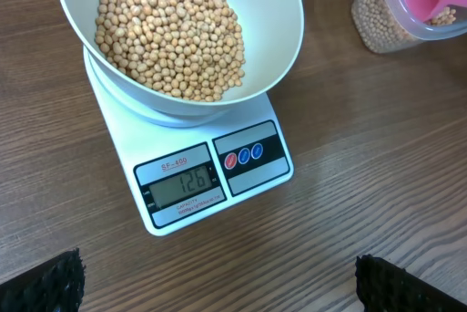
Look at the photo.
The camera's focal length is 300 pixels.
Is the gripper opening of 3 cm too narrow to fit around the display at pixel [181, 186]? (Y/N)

N

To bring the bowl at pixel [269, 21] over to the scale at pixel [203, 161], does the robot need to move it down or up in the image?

down

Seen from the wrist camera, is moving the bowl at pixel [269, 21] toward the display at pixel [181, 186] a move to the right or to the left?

left

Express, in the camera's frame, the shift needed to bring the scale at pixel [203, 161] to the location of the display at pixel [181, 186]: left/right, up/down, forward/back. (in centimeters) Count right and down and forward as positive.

(-1.8, 2.2, -0.8)

